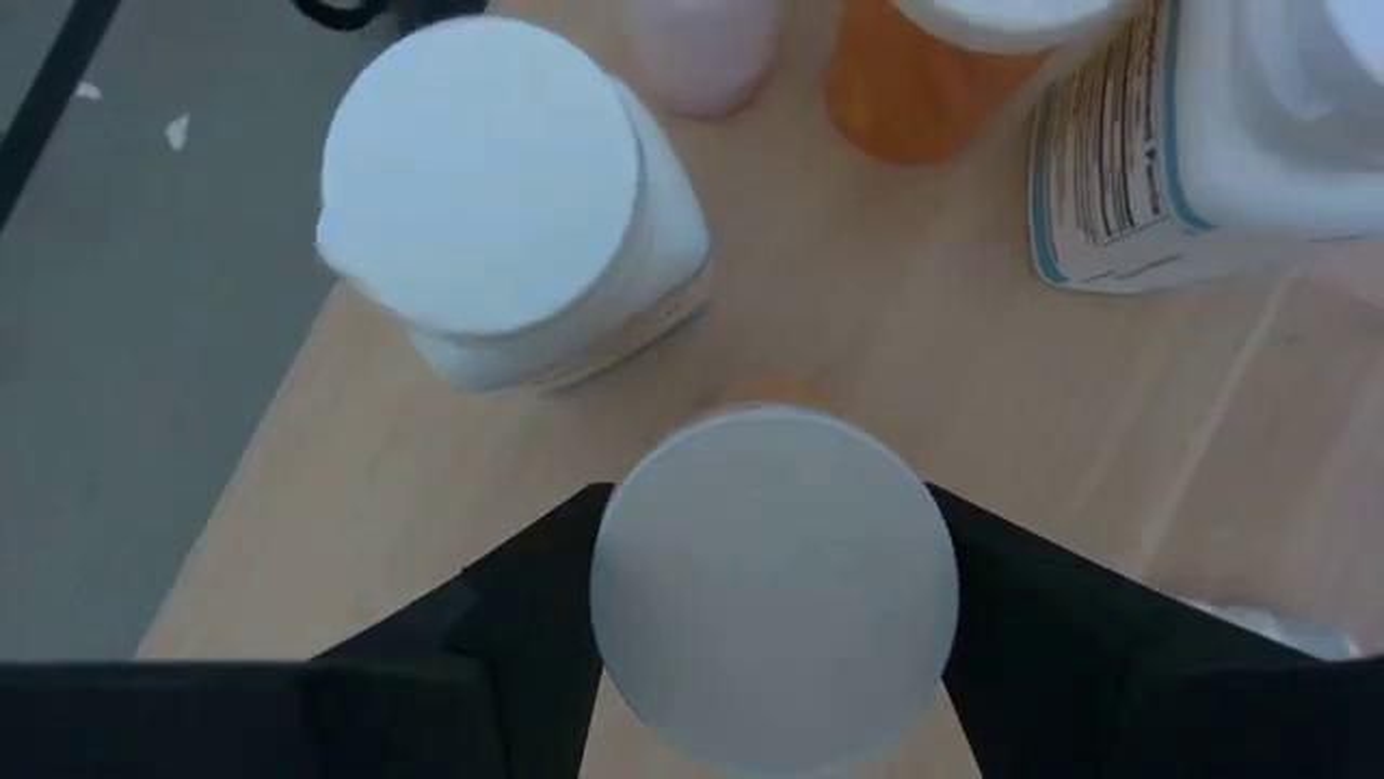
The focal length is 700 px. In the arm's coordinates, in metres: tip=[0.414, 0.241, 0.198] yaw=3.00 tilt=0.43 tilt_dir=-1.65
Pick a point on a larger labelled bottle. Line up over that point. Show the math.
Larger labelled bottle: at (1212, 130)
Going straight down, the gripper lands at: (762, 518)
Offset right in the image ≈ 0.063 m
Offset up in the image ≈ 0.054 m
Image right, in the arm's axes = (cos(yaw), sin(yaw)) = (cos(3.00), sin(3.00)) = (-0.990, 0.141)
Image up, in the arm's axes = (-sin(yaw), cos(yaw)) = (-0.141, -0.990)
Move = offset right · image right + offset up · image up = 0.063 · (-0.990, 0.141) + 0.054 · (-0.141, -0.990) = (-0.070, -0.045) m
New position = tip + move = (0.414, 0.241) + (-0.070, -0.045) = (0.344, 0.196) m
Distance to move = √((-0.070)² + (-0.045)²) = 0.083 m
Lined up already (within 0.02 m)? 0.083 ≥ 0.02, so no
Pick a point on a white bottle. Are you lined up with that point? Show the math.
White bottle: at (520, 206)
Going straight down, the gripper lands at: (762, 518)
Offset right in the image ≈ -0.028 m
Offset up in the image ≈ 0.036 m
Image right, in the arm's axes = (cos(yaw), sin(yaw)) = (cos(3.00), sin(3.00)) = (-0.990, 0.141)
Image up, in the arm's axes = (-sin(yaw), cos(yaw)) = (-0.141, -0.990)
Move = offset right · image right + offset up · image up = -0.028 · (-0.990, 0.141) + 0.036 · (-0.141, -0.990) = (0.023, -0.040) m
New position = tip + move = (0.414, 0.241) + (0.023, -0.040) = (0.437, 0.201) m
Distance to move = √(0.023² + (-0.040)²) = 0.046 m
Lined up (within 0.02 m)? 0.046 ≥ 0.02, so no
